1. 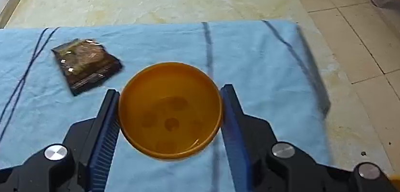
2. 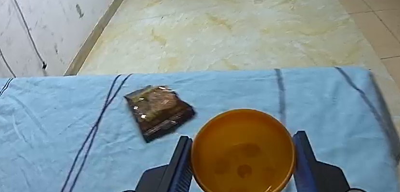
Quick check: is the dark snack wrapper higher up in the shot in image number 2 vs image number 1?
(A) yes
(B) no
(B) no
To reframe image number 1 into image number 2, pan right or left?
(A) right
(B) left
(B) left
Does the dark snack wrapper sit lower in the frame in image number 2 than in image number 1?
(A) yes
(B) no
(A) yes
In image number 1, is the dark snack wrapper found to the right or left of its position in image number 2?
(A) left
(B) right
(A) left
